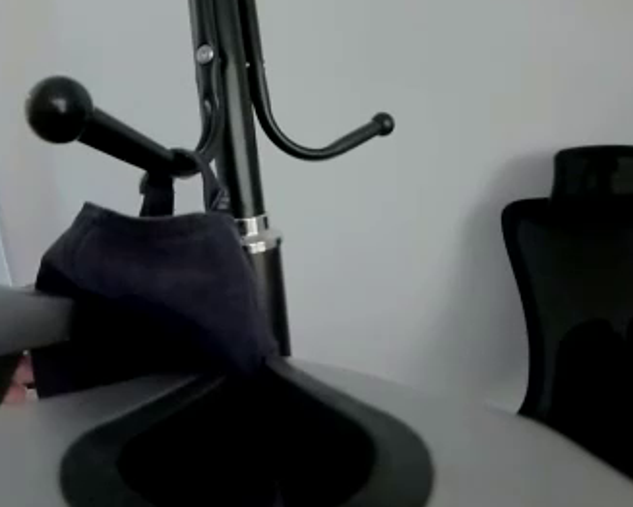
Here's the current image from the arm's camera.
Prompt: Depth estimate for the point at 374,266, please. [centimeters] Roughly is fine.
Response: ~85 centimeters

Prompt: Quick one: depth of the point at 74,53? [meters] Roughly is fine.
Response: ~0.85 meters

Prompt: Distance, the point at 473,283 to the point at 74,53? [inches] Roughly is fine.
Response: ~71 inches

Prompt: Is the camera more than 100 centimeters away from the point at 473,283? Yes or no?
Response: no

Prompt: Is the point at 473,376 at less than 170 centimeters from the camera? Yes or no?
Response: yes

